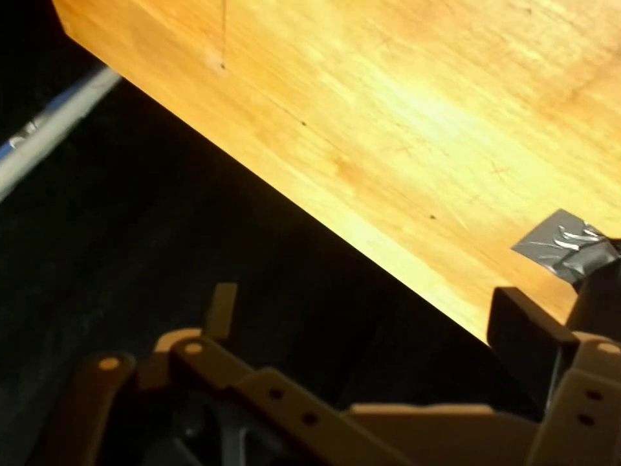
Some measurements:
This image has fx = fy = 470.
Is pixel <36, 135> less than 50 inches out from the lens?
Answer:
yes
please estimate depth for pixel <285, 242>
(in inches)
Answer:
30.1 inches
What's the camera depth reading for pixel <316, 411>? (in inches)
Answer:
3.4 inches
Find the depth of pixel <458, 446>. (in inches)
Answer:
3.5 inches
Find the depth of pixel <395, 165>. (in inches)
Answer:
15.1 inches
